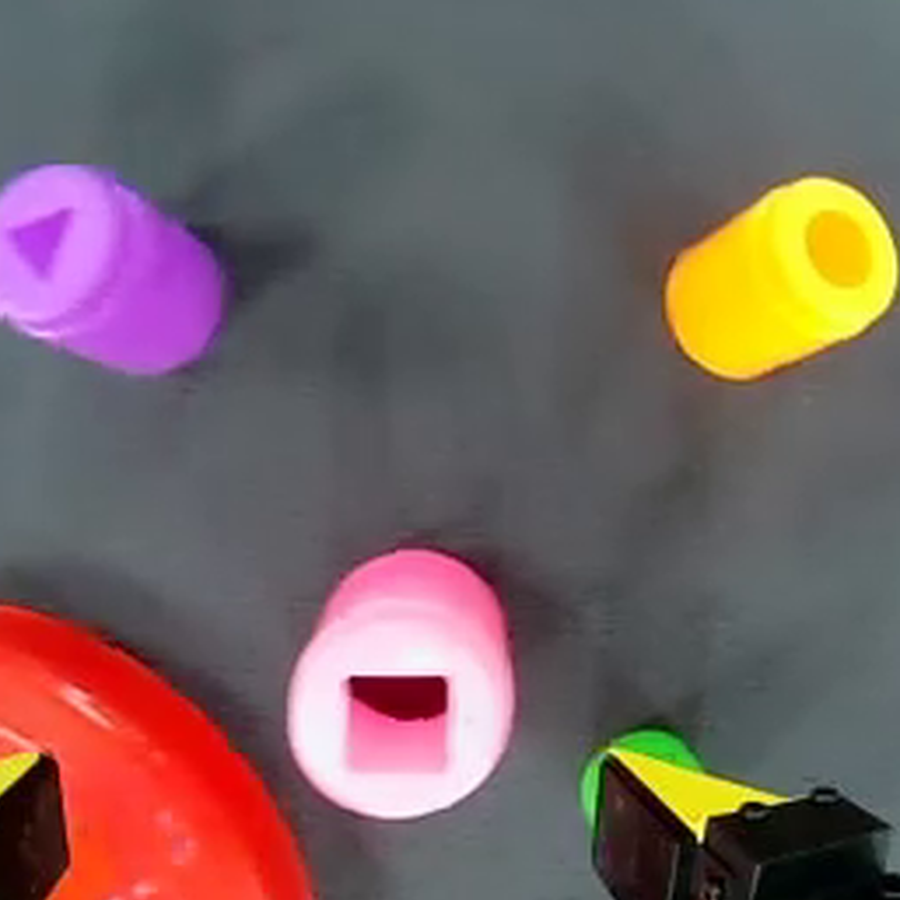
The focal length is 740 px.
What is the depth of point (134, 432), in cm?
16.6
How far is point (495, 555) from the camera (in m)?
0.157
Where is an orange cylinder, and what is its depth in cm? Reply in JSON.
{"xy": [803, 267], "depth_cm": 9.9}
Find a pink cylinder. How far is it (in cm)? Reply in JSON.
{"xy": [400, 695], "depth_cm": 12.3}
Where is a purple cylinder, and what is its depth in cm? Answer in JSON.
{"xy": [71, 264], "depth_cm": 11.6}
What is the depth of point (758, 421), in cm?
14.6
